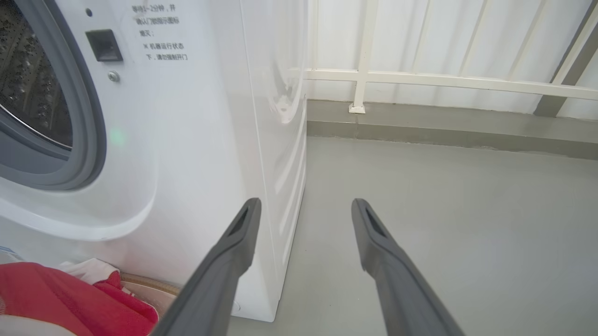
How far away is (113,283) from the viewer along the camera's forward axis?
1.117 feet

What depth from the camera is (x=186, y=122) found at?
0.172m

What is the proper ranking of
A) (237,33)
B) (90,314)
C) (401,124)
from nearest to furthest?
(237,33) < (90,314) < (401,124)

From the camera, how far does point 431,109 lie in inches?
43.09

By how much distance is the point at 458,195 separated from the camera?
0.720 metres

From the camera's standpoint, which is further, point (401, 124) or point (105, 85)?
point (401, 124)

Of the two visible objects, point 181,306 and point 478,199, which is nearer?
point 181,306

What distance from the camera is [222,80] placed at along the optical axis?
0.152 m

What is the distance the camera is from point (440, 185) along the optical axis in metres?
0.760

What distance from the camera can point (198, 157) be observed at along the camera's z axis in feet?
0.625

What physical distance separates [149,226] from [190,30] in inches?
8.71

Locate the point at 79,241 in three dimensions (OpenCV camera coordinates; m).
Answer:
(-0.316, 0.081, 0.326)

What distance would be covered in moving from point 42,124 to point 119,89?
35.8cm

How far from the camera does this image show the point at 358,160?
880 mm

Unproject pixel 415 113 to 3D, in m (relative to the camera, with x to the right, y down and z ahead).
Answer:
(0.546, -0.334, 1.053)

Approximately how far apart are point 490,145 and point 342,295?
0.914 m

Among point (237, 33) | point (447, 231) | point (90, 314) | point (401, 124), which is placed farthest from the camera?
point (401, 124)

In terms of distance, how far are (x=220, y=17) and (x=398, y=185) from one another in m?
0.743

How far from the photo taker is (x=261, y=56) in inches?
8.51

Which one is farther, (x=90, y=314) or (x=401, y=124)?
(x=401, y=124)

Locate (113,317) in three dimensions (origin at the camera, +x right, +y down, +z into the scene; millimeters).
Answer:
(-237, 171, 288)

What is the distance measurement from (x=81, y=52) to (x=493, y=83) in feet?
4.096

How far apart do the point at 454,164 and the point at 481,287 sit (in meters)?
0.516
